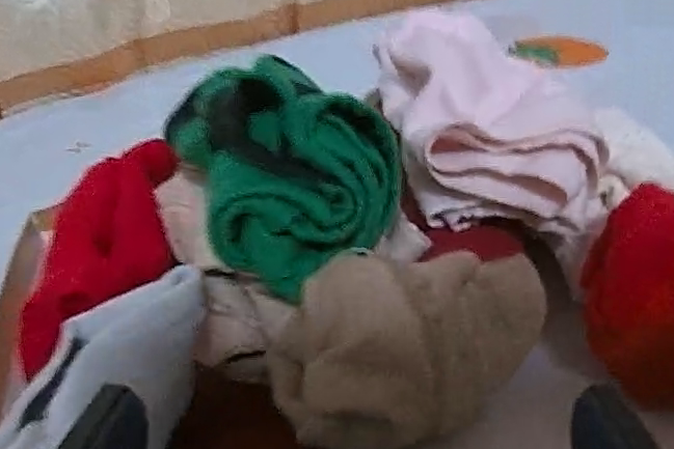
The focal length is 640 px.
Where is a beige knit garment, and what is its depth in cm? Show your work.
Position in the image: (394, 356)
Edge pixels: (405, 263), (409, 445)
Apparent span = √((409 − 405)² + (445 − 263)²) = 182 px
Real span ≈ 4.8 cm
Depth = focal length × real span / apparent span = 640 × 4.8 / 182 = 16.9 cm
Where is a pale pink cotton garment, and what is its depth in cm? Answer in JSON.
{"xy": [497, 140], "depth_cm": 20.7}
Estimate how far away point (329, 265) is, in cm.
17.5
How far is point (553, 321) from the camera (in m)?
0.236
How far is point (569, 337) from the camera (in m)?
0.227
